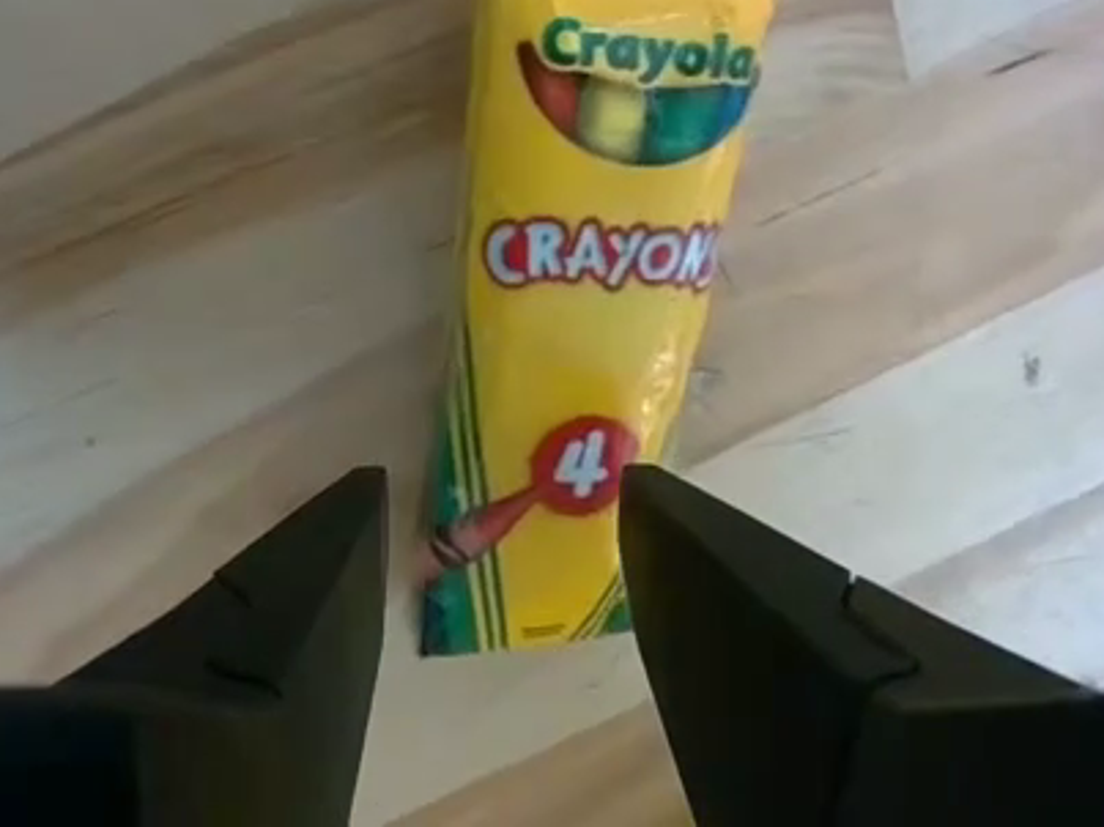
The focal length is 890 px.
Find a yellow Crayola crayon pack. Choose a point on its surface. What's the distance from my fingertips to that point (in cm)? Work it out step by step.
Where the fingertips would meet: at (512, 497), depth ≈ 11.0 cm
Yellow Crayola crayon pack: at (620, 28), depth ≈ 9.0 cm
Ahead = object depth − fingertip depth = 9.0 − 11.0 = -2.0 cm
Right of the fingertips ≈ 0.9 cm
Down from the fingertips ≈ -5.1 cm
Distance = √(ahead² + right² + down²) = √((-2.0)² + 0.9² + (-5.1)²) = 5.6 cm
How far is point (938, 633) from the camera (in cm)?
6.5
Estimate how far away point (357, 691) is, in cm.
8.4
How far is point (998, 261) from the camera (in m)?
0.13
